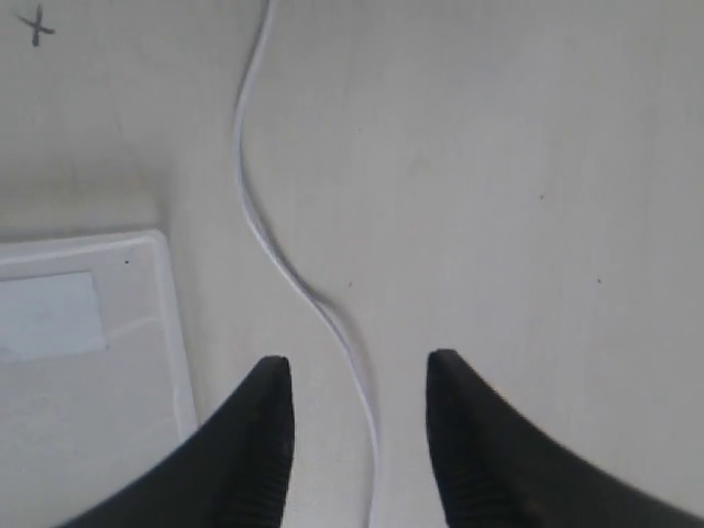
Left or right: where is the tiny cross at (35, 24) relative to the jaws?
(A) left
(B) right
(A) left
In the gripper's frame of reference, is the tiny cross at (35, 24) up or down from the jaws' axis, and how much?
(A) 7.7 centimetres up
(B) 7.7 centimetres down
(A) 7.7 centimetres up
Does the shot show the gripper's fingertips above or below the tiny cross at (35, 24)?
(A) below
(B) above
(A) below
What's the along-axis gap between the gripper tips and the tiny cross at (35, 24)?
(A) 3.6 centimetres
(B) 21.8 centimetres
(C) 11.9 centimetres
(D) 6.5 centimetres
(D) 6.5 centimetres
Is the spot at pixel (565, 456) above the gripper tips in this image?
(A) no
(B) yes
(A) no
